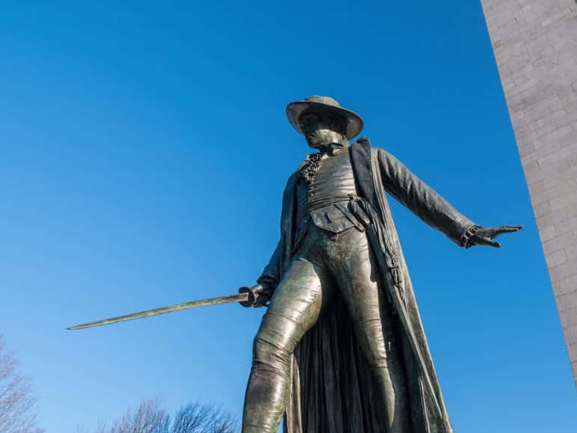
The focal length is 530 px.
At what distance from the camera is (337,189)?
366 centimetres

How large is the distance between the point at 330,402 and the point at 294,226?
4.09 feet

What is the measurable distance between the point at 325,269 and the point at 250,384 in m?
0.85

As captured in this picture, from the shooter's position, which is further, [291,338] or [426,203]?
[426,203]

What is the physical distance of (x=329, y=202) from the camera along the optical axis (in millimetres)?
3607

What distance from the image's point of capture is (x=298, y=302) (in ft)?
10.5

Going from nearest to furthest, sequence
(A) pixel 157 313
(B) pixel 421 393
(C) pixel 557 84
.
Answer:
1. (B) pixel 421 393
2. (A) pixel 157 313
3. (C) pixel 557 84

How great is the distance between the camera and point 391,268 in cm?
328

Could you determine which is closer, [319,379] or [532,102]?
[319,379]

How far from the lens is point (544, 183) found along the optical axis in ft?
32.2

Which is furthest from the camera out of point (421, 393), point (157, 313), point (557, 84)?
point (557, 84)

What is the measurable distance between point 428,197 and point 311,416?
1663mm

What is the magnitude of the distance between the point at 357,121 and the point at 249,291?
151 centimetres

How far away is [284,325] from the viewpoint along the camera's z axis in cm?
309

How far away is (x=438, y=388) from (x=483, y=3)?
43.2 feet

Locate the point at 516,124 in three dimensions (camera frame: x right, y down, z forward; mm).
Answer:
(4949, -2005, 10969)

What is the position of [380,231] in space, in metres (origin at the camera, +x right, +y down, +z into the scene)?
(0.62, 0.10, 3.44)

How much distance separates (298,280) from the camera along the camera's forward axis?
3309mm

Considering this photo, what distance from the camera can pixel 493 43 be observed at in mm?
12609

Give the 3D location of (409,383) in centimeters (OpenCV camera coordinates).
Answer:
(72, 99, 307)

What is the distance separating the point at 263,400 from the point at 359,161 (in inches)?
70.2

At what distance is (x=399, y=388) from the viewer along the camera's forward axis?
3069mm
